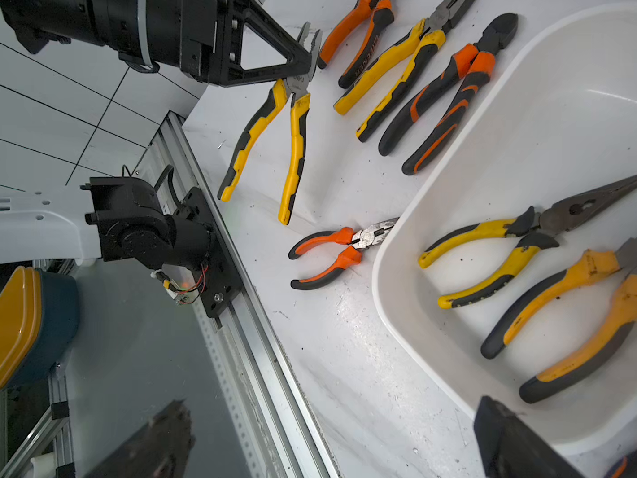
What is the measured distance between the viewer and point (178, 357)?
459mm

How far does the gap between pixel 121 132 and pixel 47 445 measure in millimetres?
611

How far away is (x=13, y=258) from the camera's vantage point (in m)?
0.308

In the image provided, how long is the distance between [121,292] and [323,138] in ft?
1.577

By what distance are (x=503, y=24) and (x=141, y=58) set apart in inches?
12.17

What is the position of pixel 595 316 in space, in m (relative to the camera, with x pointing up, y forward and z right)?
(-0.051, 0.202, 0.197)

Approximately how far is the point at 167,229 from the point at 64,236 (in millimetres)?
91

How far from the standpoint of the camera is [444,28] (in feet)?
1.002

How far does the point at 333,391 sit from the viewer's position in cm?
30.6

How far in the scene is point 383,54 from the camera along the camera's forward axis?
333 mm

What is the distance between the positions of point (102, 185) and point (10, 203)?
70 millimetres

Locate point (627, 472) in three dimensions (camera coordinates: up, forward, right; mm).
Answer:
(-131, 168, 186)

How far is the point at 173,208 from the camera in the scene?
0.546m

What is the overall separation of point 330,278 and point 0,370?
745 mm

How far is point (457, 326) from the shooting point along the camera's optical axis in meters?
0.251

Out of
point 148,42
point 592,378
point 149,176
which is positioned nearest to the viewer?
point 592,378

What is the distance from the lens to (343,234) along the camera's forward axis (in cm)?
32.1

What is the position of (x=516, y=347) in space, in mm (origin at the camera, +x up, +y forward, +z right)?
(-79, 224, 154)

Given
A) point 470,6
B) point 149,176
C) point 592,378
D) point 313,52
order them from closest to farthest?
point 592,378 → point 313,52 → point 470,6 → point 149,176

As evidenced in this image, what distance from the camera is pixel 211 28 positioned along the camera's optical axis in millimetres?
219

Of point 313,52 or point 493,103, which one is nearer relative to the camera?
point 493,103

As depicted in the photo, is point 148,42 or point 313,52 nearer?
point 148,42

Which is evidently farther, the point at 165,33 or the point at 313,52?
the point at 313,52
